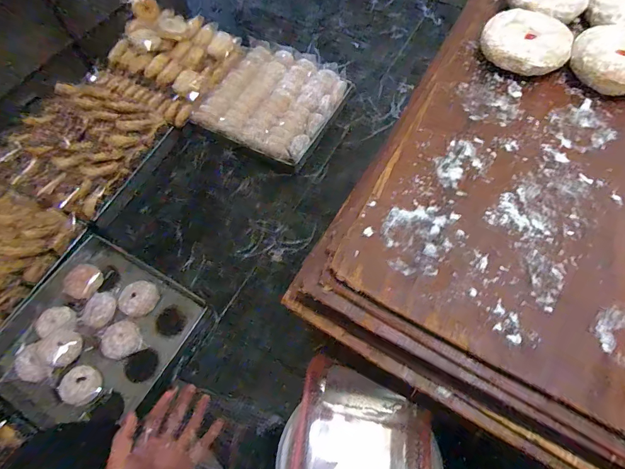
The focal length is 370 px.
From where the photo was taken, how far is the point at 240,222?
3.665 ft

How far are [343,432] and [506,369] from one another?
0.857m

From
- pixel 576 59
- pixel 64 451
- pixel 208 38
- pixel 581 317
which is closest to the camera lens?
pixel 581 317

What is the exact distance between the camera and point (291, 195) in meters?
1.165

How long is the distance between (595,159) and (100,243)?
1.168 metres

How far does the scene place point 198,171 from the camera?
3.991 ft

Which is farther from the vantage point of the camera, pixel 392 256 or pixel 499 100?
pixel 499 100

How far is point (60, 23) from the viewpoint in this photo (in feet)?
4.008

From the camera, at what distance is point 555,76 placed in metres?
0.397

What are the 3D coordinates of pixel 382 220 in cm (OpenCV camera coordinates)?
(6.2, -1.3, 32.9)

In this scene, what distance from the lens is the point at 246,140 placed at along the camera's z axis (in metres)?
1.165

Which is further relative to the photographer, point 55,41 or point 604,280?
point 55,41

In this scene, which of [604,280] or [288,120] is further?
[288,120]

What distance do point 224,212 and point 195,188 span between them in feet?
0.418

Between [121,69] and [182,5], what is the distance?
38.0 cm

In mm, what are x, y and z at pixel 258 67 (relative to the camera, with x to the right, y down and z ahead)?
(-188, -587, 1313)

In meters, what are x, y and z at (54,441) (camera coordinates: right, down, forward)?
(-0.596, 0.479, 0.871)

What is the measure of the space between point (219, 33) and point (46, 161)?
68.5 centimetres

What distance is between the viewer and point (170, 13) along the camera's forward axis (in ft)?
4.235

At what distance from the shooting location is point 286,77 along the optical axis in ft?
4.182

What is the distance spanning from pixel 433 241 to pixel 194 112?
3.675ft

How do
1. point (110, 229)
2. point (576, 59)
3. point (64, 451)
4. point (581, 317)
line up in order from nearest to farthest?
1. point (581, 317)
2. point (576, 59)
3. point (64, 451)
4. point (110, 229)

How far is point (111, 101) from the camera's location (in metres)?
1.152
